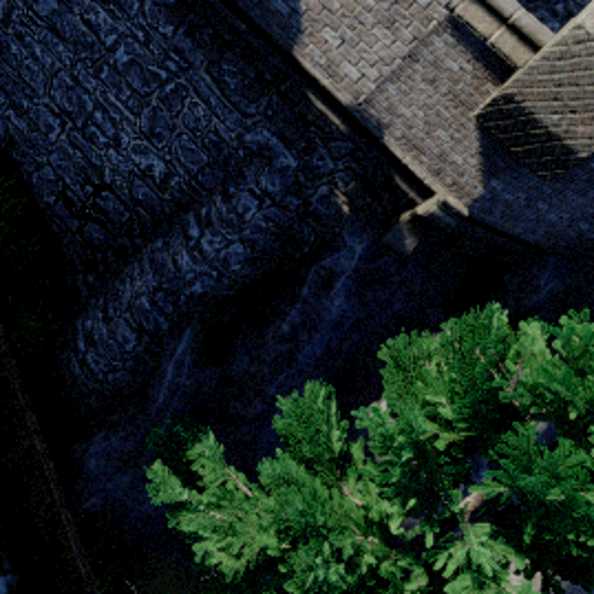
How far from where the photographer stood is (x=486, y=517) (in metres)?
8.68

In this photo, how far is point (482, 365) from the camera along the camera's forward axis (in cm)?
722

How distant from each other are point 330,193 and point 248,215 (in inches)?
58.5

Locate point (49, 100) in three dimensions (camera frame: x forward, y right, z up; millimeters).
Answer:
(13833, -5217, 4131)

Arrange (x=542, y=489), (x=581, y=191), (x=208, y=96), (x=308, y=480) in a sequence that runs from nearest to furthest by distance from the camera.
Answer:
(x=542, y=489) → (x=308, y=480) → (x=581, y=191) → (x=208, y=96)

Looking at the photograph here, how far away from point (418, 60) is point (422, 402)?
198 inches

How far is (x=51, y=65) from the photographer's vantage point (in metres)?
13.4

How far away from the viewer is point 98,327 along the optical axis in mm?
13993

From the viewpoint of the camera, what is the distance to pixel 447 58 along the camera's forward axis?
1039 cm

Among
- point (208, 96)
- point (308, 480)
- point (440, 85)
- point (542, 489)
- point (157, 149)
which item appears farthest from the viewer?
point (157, 149)

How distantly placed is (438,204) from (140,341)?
611cm

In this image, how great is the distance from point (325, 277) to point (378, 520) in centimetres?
463

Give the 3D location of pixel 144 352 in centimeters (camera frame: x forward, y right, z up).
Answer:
(1374, -299, -100)

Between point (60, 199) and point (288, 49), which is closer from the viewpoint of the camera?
point (288, 49)

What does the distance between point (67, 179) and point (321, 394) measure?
8.41 m

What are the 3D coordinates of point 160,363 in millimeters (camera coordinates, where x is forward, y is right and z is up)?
(13580, -2656, -1180)

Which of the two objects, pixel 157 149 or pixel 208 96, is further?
pixel 157 149

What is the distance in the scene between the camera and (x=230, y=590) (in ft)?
38.1

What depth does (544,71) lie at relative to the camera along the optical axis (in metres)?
9.46

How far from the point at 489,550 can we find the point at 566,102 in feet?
17.9

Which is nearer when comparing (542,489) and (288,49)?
(542,489)

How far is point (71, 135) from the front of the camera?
551 inches

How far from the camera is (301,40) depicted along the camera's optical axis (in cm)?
1095
